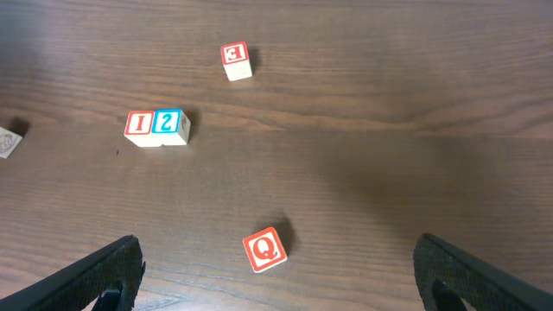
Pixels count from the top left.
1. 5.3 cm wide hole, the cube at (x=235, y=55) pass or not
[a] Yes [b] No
[a] Yes
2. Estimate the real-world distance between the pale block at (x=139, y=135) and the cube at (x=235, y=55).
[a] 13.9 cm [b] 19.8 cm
[a] 13.9 cm
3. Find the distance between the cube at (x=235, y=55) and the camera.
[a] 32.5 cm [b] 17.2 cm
[a] 32.5 cm
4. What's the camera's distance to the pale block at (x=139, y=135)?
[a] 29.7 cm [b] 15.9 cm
[a] 29.7 cm
